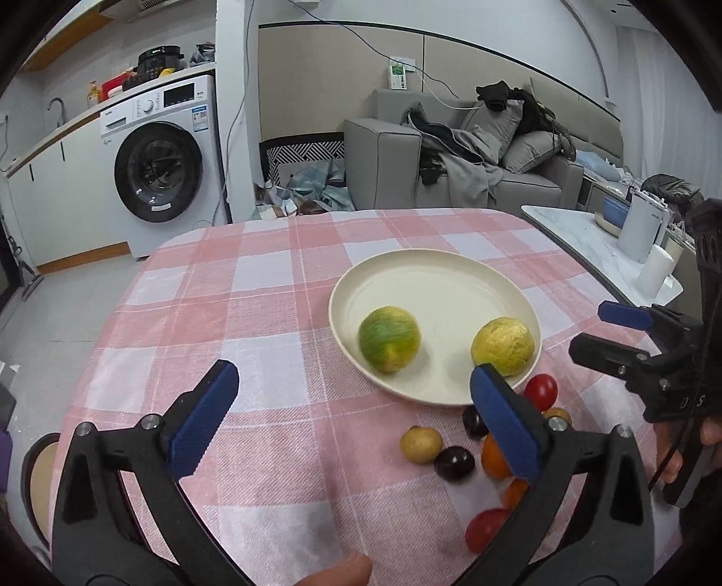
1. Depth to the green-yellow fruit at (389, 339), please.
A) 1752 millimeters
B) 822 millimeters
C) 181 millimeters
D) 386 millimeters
C
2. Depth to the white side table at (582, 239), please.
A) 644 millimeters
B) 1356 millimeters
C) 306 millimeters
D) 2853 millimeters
A
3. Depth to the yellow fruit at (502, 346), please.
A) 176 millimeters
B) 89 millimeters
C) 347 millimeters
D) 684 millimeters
A
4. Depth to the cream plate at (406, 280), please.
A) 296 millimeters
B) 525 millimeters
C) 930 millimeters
A
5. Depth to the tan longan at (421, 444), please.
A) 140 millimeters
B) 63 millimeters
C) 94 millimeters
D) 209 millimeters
A
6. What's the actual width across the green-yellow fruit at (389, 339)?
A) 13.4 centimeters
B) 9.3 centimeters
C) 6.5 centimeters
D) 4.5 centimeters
D
